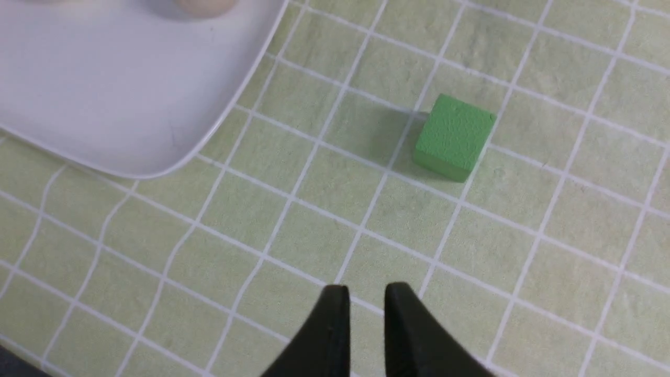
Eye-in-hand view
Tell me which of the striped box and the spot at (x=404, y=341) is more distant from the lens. No striped box visible
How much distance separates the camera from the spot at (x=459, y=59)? About 31.3 cm
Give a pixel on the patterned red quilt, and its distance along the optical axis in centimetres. No patterned red quilt in this image
